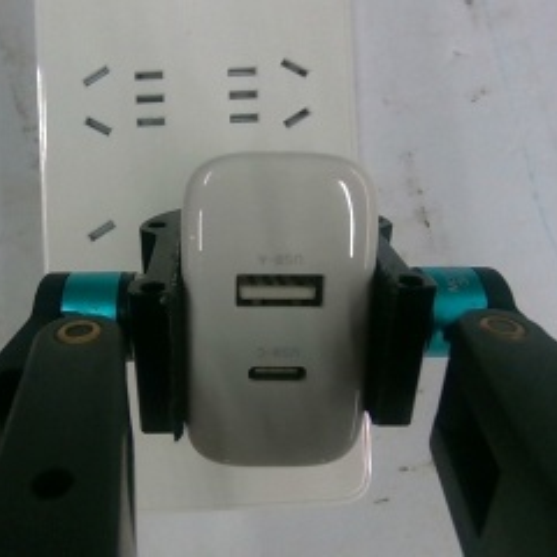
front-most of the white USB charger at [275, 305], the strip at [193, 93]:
white USB charger
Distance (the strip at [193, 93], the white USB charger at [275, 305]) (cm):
7
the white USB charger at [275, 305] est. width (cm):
3
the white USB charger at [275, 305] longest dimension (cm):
6
